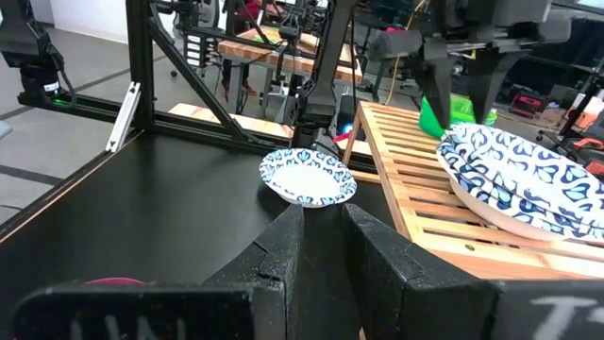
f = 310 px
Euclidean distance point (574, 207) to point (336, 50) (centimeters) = 42.9
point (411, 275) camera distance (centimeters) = 6.1
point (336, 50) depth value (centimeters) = 57.9
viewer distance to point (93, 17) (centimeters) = 369.7
